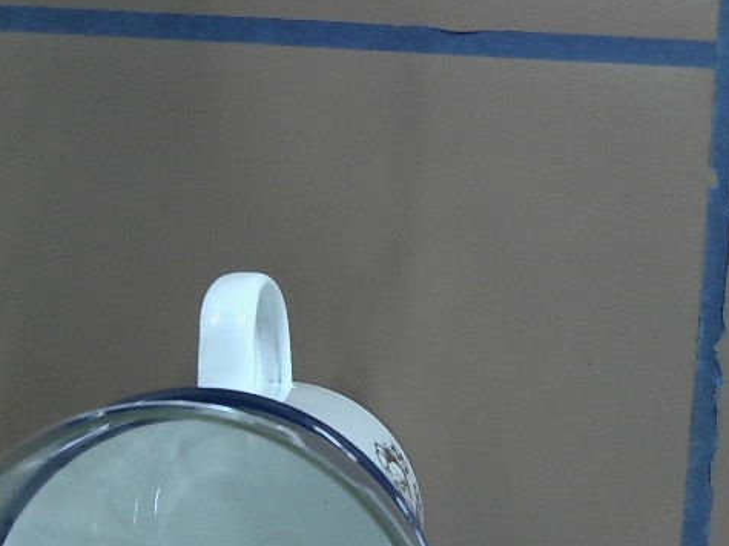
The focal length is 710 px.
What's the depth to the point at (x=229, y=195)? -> It's 26.3 cm away.
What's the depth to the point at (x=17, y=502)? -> It's 17.0 cm away.
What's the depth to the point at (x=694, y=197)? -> It's 24.8 cm away.
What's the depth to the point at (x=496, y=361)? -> It's 25.1 cm away.
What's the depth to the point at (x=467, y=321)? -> It's 25.3 cm away.
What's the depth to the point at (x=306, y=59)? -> It's 26.4 cm away.
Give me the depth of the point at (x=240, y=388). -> About 18.8 cm.
